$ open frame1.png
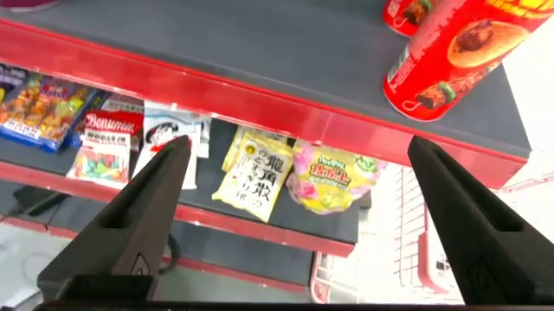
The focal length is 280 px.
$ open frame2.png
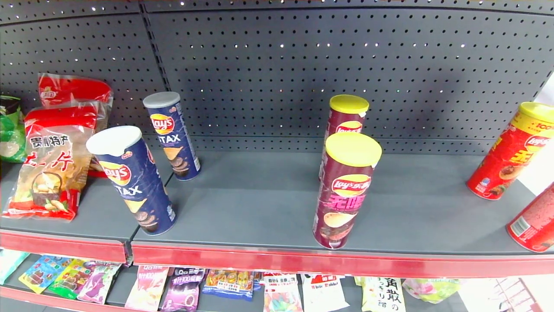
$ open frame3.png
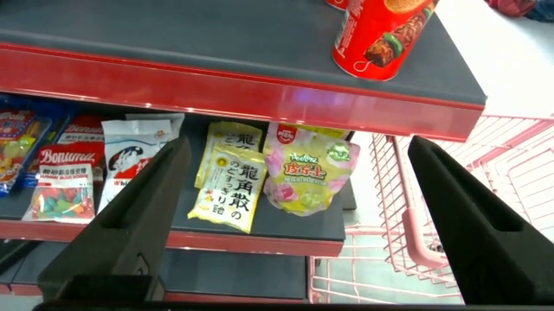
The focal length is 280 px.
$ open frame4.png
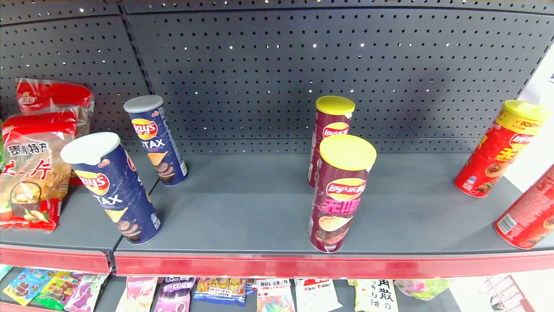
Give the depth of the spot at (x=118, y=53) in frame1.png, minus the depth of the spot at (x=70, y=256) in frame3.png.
7.2 in
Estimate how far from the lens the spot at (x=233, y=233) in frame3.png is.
roughly 22.9 in
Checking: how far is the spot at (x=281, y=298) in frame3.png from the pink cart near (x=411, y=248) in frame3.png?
roughly 23.8 in
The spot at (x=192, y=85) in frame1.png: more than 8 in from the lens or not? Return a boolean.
true
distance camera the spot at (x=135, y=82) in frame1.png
roughly 10.4 in
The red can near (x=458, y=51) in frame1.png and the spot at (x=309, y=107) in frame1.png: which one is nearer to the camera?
the red can near (x=458, y=51) in frame1.png
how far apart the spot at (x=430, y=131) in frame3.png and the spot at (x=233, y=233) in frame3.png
roughly 16.7 in
